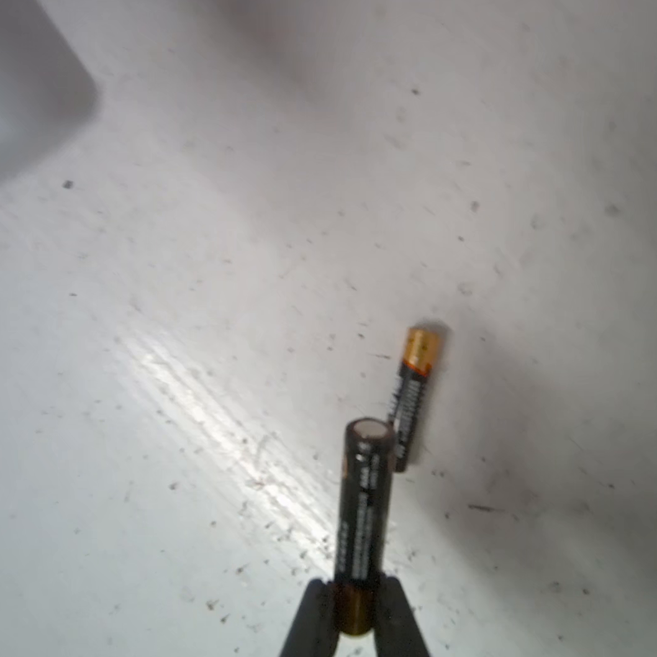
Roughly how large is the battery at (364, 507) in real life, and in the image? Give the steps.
Physical span ≈ 4.3 cm
Edges: (355, 635), (371, 418)
Span in pixels = sqrt((371 - 355)^2 + (635 - 418)^2) = 218 px
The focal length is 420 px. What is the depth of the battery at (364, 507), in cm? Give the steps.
Depth = focal length * physical span / span in pixels = 420 * 4.3 / 218 = 8.3 cm
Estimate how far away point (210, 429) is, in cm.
14.9
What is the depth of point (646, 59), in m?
0.126
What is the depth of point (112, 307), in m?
0.152
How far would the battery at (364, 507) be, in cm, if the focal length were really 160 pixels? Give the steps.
Depth = focal length * physical span / span in pixels = 160 * 4.3 / 218 = 3.2 cm
